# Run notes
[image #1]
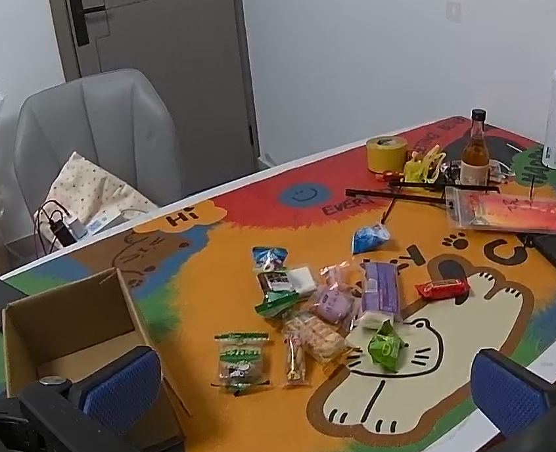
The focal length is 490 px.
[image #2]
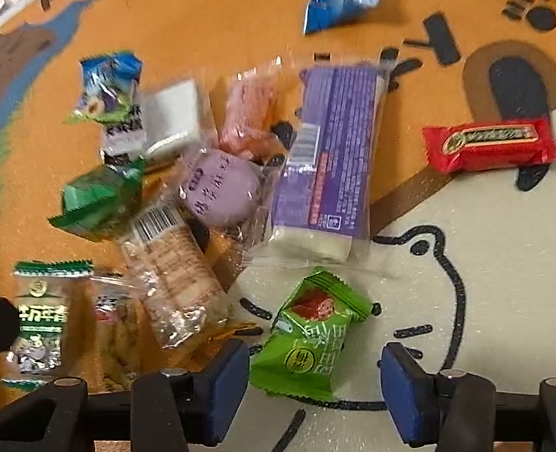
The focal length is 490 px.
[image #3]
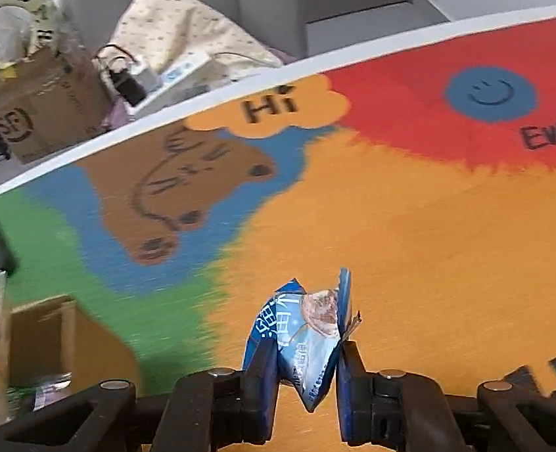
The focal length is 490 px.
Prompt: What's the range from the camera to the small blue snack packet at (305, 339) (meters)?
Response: 0.133

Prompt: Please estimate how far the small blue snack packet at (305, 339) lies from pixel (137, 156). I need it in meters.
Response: 0.403

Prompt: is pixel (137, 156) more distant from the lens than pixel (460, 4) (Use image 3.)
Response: No

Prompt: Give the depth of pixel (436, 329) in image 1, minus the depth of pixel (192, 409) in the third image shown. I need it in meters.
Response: 0.486

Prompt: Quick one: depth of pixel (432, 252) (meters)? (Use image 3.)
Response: 0.347

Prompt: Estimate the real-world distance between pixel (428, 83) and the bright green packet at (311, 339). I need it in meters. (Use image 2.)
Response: 0.172

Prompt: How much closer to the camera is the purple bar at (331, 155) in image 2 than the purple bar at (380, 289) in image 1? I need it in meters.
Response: 0.355

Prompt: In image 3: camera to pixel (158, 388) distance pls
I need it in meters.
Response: 0.327

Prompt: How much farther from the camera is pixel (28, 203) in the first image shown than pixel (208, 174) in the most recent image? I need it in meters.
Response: 0.783

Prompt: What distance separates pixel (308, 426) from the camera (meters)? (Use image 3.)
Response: 0.289

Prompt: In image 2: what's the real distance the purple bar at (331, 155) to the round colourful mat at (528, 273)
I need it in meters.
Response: 0.115

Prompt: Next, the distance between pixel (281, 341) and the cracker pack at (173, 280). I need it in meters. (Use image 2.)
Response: 0.068

